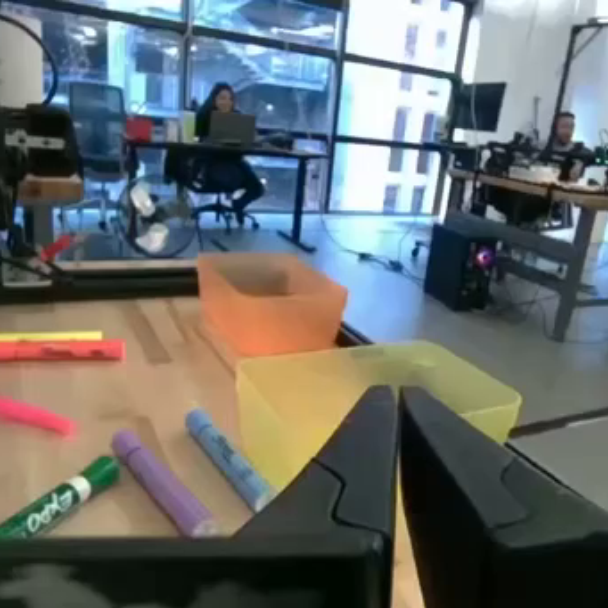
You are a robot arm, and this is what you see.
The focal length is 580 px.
From the camera's perspective, does the green-and-white marker at (56, 505) sit right or left of the hand?

left

which direction should the gripper slide sideways so it gets farther from the purple marker at (173, 498)?

right

Does a forward move of 280 mm leave the gripper's fingertips short of the green-and-white marker at (56, 505)? Answer yes or no.

no

